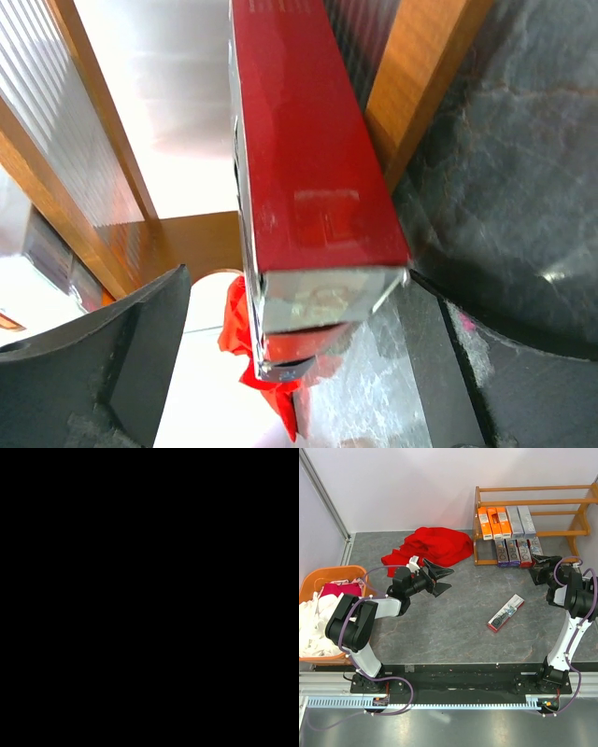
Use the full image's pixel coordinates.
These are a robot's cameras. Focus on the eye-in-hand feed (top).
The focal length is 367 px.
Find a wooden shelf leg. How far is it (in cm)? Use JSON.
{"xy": [425, 84], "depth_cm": 9.3}
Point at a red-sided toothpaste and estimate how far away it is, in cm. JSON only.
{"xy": [309, 159], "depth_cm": 10.6}
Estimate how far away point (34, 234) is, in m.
0.164
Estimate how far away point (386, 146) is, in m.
0.117
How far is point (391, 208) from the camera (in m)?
0.100
